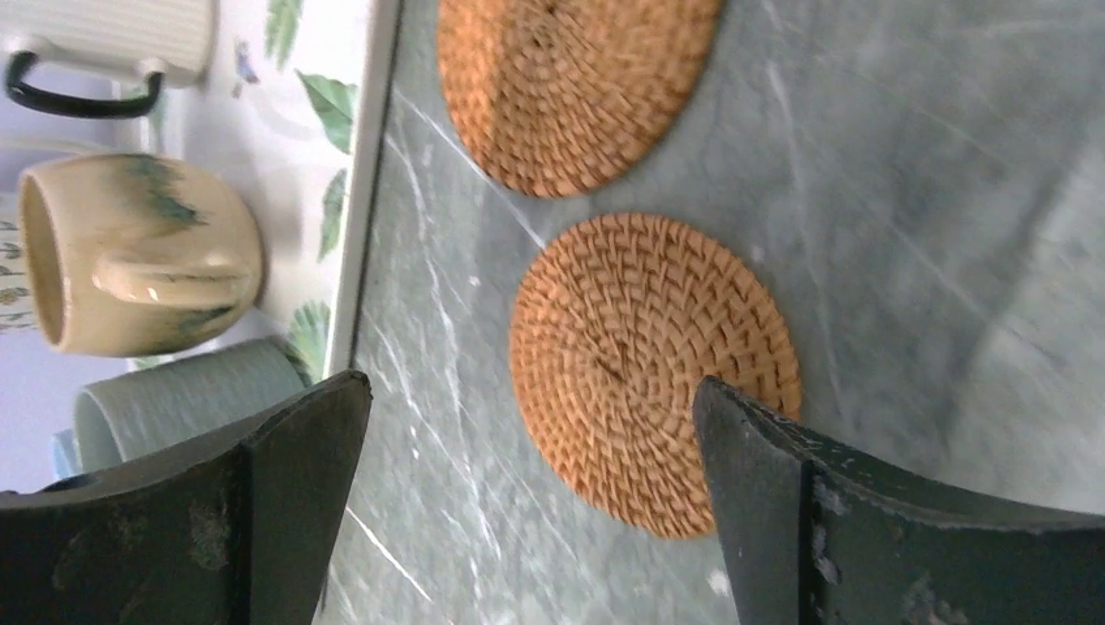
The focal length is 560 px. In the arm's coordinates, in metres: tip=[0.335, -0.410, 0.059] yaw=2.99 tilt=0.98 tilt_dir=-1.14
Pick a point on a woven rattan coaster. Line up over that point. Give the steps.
Woven rattan coaster: at (653, 371)
Spot straight below the gripper: (601, 362)
Error right in the image ≈ 0.018 m
Error up in the image ≈ 0.000 m
Image right, in the arm's axes = (cos(yaw), sin(yaw)) = (cos(2.99), sin(2.99)) = (-0.989, 0.151)
Image up, in the arm's axes = (-sin(yaw), cos(yaw)) = (-0.151, -0.989)
Move = error right * image right + error up * image up = 0.018 * (-0.989, 0.151) + 0.000 * (-0.151, -0.989) = (-0.018, 0.003) m
New position = tip + move = (0.335, -0.410) + (-0.018, 0.003) = (0.317, -0.407) m
Length of the move = sqrt((-0.018)^2 + 0.003^2) = 0.018 m
Lined up before moving (within 0.02 m)? 0.018 < 0.02, so yes
